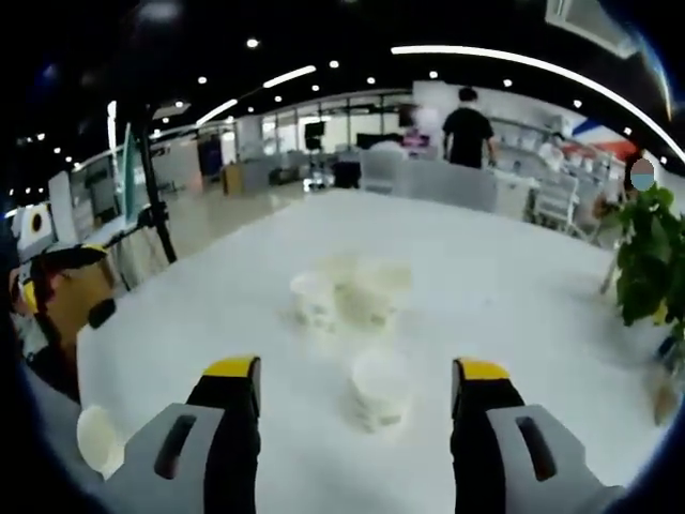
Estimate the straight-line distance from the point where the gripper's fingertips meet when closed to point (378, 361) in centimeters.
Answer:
5.1

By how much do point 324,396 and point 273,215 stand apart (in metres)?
0.68

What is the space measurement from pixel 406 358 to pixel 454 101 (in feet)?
16.94

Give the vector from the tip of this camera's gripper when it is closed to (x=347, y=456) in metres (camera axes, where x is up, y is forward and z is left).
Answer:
(-0.129, 0.028, 0.018)

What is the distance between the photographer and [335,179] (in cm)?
468.1

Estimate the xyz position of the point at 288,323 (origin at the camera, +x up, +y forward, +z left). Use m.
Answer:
(-0.093, 0.318, 0.098)

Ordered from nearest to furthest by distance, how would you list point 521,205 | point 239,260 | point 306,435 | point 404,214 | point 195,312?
point 306,435
point 195,312
point 239,260
point 404,214
point 521,205

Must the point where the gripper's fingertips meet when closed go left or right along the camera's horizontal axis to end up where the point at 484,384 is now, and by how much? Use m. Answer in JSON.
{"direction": "right", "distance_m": 0.042}

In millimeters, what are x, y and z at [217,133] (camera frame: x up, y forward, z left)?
(3466, 4638, 3715)

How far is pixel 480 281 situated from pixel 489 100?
4.93 meters

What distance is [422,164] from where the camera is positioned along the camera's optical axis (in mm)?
912

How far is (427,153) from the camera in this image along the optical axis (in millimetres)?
2653

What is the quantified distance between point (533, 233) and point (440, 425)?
0.75m

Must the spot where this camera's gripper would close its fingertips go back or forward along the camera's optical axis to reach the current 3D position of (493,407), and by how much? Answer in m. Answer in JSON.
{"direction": "back", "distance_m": 0.071}

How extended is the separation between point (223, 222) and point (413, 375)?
4052 mm

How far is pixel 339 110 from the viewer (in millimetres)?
5003

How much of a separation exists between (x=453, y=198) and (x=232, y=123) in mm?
6331

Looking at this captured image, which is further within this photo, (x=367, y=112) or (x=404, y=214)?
(x=367, y=112)

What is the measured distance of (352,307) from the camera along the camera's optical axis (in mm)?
278

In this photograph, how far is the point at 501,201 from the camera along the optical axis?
6.915 feet

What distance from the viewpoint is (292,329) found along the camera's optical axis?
30.9 centimetres

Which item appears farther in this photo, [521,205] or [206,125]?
[206,125]

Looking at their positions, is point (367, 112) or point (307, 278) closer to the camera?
point (307, 278)

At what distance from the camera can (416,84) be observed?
3.78 meters

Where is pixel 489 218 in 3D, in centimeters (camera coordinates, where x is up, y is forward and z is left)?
(15.6, 73.1, -50.1)

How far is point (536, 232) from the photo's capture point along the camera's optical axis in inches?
24.84

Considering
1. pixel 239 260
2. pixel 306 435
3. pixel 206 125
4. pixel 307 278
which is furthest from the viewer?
pixel 206 125
